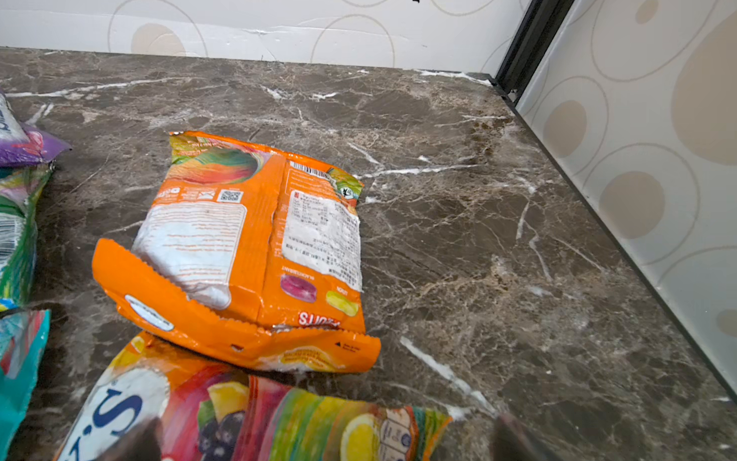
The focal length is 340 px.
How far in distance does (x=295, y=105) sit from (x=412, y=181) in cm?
13.2

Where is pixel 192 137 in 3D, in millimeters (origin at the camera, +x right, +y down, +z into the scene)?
(-115, -56, 207)

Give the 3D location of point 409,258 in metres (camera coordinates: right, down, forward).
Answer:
(0.025, 0.017, 0.225)

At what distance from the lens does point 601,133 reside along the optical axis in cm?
37.5

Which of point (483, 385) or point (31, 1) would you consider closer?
point (483, 385)

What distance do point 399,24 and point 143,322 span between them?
15.72 inches

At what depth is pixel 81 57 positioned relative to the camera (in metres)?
0.300

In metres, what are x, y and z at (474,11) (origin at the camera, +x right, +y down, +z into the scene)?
(0.117, -0.234, 0.416)

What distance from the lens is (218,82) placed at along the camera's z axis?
12.41 inches

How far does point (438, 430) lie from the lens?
0.429 feet

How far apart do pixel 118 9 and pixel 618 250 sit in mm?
503

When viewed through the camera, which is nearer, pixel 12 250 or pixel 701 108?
pixel 12 250

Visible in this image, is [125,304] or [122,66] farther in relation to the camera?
[122,66]

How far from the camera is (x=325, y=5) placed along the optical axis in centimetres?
37.5

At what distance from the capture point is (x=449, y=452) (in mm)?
155

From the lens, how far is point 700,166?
0.298 m

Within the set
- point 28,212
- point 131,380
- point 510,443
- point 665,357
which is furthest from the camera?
point 665,357

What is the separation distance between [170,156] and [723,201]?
411 millimetres

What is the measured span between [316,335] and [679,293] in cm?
31.8

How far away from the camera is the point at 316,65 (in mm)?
365

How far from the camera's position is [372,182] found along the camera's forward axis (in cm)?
26.5

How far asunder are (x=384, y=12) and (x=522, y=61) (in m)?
0.181

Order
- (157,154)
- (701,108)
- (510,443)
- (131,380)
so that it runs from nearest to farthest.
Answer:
(510,443), (131,380), (157,154), (701,108)
